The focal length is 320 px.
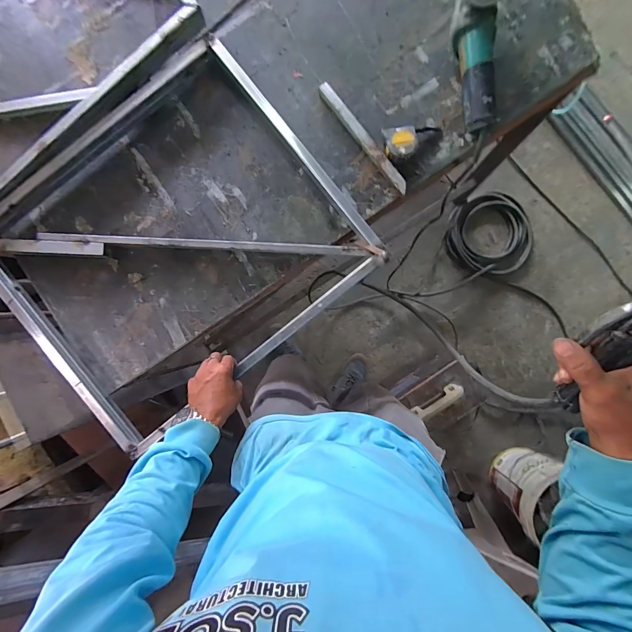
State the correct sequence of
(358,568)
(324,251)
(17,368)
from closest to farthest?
(358,568)
(324,251)
(17,368)

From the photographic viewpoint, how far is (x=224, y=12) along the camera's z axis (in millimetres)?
704

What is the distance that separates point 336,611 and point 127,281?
0.687m

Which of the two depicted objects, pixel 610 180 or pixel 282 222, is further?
pixel 610 180

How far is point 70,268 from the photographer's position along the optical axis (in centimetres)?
67.7

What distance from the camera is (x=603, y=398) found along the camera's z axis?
283mm

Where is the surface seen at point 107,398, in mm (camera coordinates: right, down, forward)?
(-428, 171, 665)

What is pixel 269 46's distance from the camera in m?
0.682

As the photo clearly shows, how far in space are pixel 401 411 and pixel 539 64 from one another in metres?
0.748

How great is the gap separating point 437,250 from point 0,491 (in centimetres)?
153.0

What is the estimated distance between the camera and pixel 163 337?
2.214 ft

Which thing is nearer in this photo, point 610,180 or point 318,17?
point 318,17

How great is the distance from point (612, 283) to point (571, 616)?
4.916ft

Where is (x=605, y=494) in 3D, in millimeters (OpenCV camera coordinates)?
(279, 172, 299)

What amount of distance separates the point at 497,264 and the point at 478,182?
1.098 ft

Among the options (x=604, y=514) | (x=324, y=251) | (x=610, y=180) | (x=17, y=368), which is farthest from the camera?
(x=610, y=180)

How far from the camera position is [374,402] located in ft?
2.512

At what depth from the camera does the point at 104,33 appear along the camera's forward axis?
28.14 inches

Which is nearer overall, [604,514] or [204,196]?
[604,514]

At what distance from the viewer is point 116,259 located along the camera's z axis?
684 millimetres

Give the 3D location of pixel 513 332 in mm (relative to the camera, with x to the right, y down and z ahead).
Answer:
(828, 68, 1334)

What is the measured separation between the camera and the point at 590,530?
1.014 feet

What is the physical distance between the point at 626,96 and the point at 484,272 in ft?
2.973
